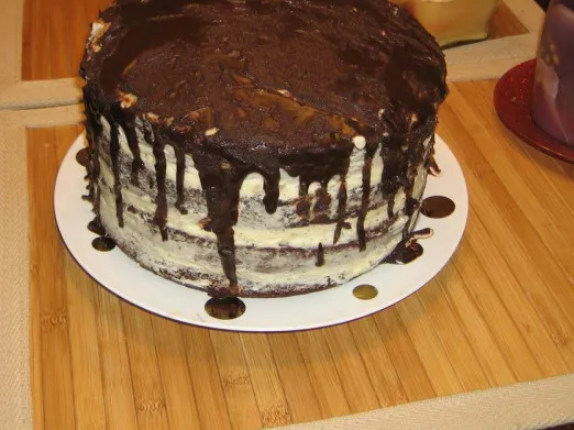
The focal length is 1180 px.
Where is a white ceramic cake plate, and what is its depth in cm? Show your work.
Pixel: (262, 307)
Endpoints: (74, 257), (446, 261)
Apparent size = √((446 − 74)² + (261 − 257)²) = 372 px
True size ≈ 24.0 cm
Distance = focal length × true size ÷ apparent size = 1180 × 24.0 ÷ 372 = 76.1 cm
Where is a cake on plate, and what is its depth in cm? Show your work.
Pixel: (260, 129)
Endpoints: (85, 112), (431, 142)
Apparent size = √((431 − 85)² + (142 − 112)²) = 347 px
True size ≈ 21.7 cm
Distance = focal length × true size ÷ apparent size = 1180 × 21.7 ÷ 347 = 73.8 cm
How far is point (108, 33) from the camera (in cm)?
77.2
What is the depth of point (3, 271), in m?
0.781
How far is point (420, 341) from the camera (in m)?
0.754
